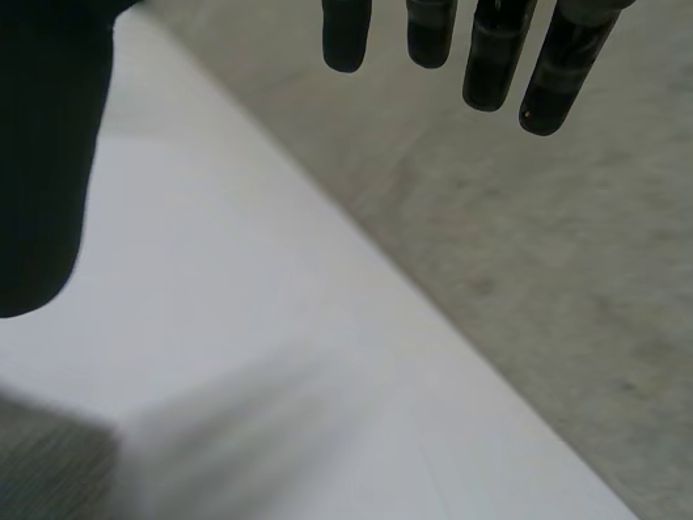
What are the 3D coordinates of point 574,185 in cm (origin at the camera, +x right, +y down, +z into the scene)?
(27.4, -9.0, 62.7)

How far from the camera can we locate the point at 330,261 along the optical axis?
25.19 inches

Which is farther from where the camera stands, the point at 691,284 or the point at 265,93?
the point at 265,93

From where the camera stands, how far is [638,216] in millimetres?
600

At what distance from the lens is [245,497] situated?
1.184 ft

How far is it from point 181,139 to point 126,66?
175 mm

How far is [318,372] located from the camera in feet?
1.583

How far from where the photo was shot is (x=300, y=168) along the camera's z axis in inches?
31.36

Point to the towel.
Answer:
(4, 490)

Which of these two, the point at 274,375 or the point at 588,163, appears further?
the point at 588,163

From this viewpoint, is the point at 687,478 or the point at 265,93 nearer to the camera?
the point at 687,478

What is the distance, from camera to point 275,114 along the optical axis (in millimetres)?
814

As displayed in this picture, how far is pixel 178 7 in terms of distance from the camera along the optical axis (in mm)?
879

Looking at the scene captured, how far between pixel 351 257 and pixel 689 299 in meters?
0.393

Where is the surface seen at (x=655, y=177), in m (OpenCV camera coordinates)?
(0.347, -0.093, 0.587)

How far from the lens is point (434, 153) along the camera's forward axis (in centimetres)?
70.2

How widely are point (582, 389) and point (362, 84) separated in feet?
1.646

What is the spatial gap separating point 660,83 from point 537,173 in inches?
6.21
